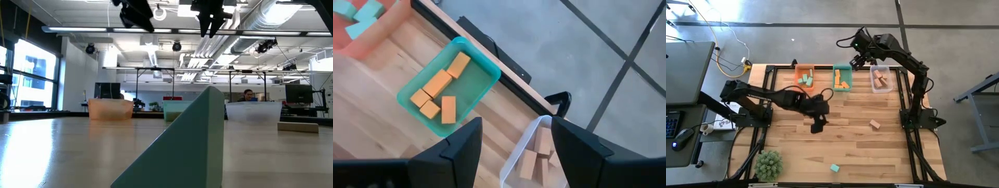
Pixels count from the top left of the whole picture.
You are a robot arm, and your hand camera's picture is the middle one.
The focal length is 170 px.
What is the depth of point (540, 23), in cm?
163.4
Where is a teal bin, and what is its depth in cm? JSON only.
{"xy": [447, 94], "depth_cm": 40.2}
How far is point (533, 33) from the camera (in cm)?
159.5
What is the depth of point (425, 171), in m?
0.043
